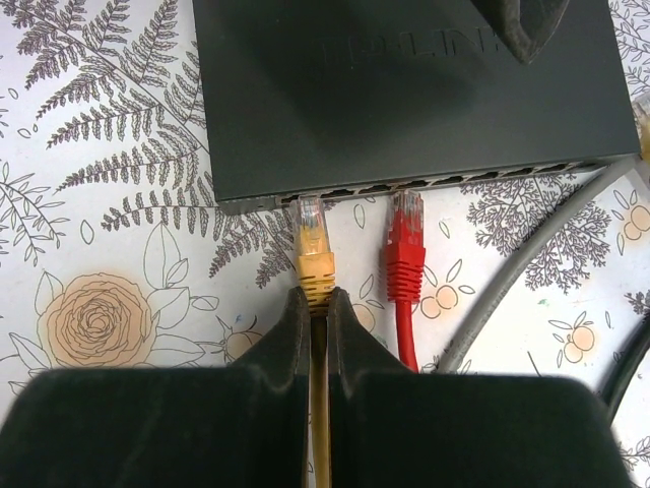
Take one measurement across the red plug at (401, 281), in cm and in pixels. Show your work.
Physical span ≈ 1.2 cm
Edge pixels: (387, 281), (420, 281)
Span in pixels = 420 − 387 = 33 px
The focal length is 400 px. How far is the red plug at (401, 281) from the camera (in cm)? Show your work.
Distance from the camera = focal length × physical span / span in pixels = 400 × 1.2 / 33 = 14.5 cm
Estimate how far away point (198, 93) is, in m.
0.162
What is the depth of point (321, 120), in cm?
13.9
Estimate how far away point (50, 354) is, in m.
0.146
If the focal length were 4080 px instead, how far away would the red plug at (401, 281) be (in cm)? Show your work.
Distance from the camera = focal length × physical span / span in pixels = 4080 × 1.2 / 33 = 148.4 cm
